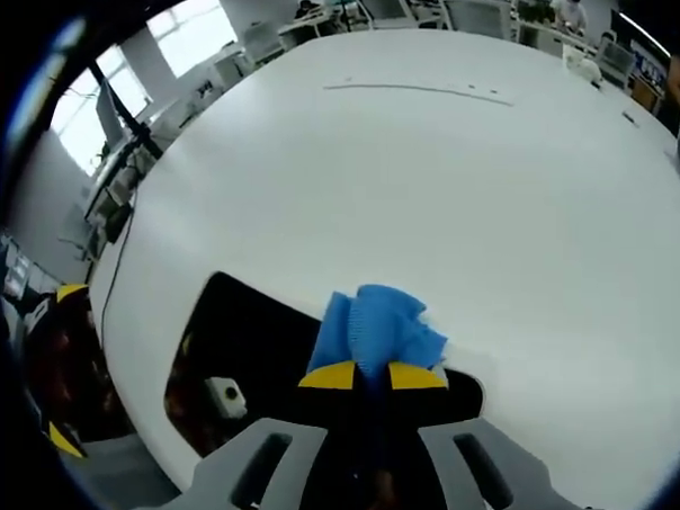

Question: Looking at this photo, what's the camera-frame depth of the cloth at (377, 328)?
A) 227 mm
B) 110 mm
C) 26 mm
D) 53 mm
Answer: B)

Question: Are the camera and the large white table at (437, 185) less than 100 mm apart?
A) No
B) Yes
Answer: A)

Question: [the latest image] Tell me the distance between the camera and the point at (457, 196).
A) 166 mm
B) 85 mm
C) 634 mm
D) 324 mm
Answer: A)

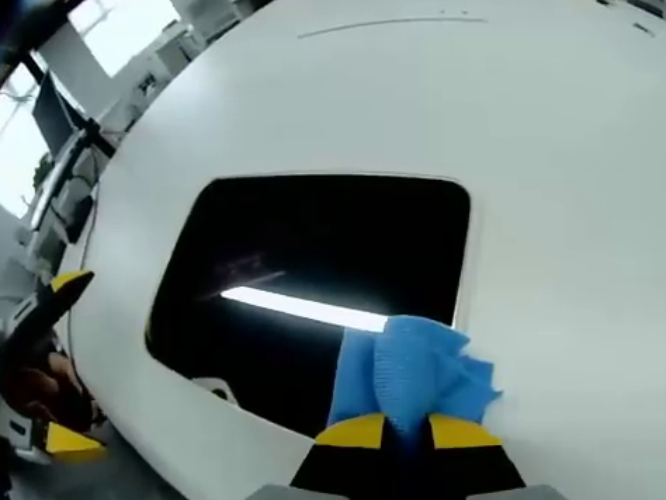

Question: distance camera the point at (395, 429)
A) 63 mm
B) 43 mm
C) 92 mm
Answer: C)

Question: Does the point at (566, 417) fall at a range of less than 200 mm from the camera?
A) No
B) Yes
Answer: B)

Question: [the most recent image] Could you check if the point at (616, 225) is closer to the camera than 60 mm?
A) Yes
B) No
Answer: B)

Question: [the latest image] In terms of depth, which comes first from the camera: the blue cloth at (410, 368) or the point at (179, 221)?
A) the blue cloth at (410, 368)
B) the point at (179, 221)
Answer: A)

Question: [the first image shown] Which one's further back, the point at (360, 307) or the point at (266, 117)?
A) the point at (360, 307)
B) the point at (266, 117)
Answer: B)

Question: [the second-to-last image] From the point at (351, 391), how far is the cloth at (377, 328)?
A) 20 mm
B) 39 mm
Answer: B)

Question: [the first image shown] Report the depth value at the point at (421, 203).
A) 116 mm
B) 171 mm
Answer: B)

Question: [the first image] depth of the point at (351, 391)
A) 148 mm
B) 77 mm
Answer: B)

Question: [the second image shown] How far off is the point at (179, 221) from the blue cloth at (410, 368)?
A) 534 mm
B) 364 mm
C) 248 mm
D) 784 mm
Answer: C)

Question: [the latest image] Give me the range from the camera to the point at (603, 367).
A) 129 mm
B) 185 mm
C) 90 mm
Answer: C)

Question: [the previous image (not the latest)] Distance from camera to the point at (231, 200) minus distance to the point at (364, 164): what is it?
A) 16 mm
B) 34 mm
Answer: B)

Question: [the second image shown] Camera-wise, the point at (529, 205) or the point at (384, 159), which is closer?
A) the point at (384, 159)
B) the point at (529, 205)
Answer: B)

